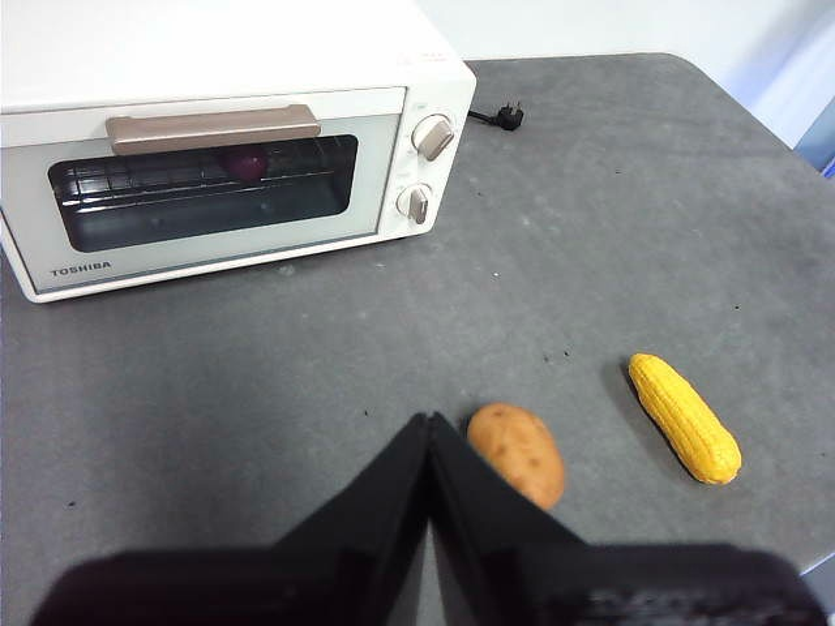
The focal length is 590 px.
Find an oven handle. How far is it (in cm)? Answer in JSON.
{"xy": [135, 136], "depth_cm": 36.7}
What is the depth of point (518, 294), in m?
0.63
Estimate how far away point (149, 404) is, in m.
0.47
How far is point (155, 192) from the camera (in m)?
0.45
